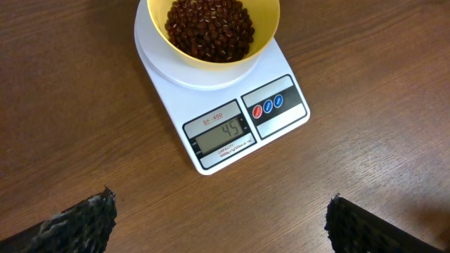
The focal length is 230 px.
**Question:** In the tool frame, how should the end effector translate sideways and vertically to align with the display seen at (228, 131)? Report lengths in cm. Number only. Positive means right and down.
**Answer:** (0.4, 4.4)

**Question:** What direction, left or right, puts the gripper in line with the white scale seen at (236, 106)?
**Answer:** right

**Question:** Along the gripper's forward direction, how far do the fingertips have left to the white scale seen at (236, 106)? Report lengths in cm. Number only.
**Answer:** 17.0

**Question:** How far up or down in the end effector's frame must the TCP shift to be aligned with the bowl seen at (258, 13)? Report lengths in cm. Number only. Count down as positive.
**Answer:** -7.5

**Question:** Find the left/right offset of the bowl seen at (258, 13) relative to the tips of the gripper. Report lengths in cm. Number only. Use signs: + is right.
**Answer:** 3.5

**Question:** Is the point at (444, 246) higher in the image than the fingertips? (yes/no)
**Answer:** no

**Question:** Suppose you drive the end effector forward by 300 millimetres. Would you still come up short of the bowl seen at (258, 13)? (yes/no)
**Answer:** no

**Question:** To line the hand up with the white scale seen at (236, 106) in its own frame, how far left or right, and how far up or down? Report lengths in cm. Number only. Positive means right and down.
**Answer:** (1.3, 2.1)

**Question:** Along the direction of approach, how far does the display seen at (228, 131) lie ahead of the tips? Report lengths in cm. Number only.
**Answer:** 15.6

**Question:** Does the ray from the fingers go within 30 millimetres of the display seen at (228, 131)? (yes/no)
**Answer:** no

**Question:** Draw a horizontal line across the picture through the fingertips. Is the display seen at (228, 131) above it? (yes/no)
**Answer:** yes

